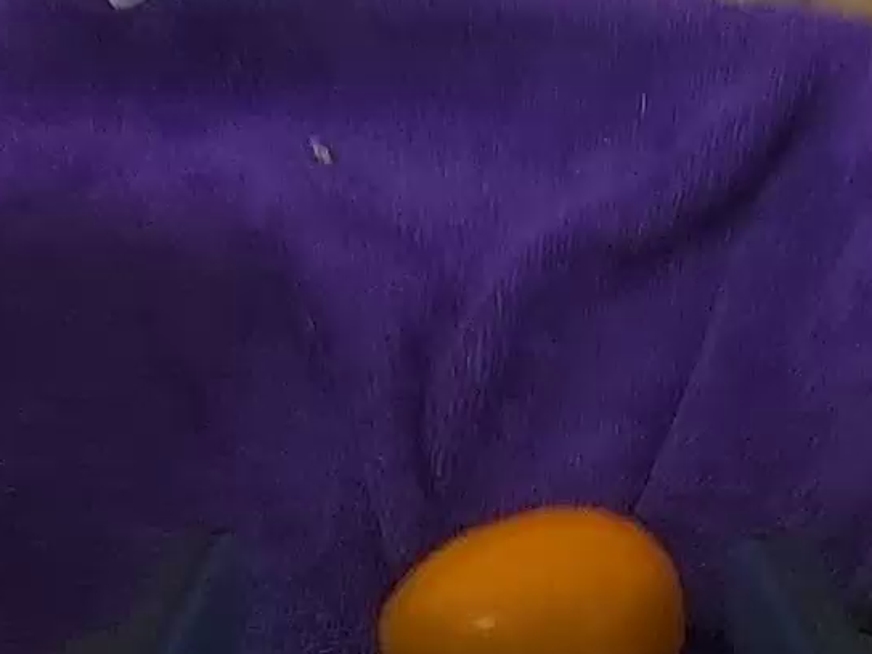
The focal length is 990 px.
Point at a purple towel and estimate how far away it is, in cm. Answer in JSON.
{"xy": [26, 277], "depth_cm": 19.6}
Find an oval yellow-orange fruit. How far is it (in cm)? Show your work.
Location: (543, 617)
Opposite edges: (379, 621), (683, 621)
Apparent size = 683 − 379 = 304 px
Real size ≈ 4.1 cm
Distance = focal length × real size ÷ apparent size = 990 × 4.1 ÷ 304 = 13.4 cm
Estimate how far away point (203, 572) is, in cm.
9.8
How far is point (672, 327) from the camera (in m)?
0.18
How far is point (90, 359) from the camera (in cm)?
18.2
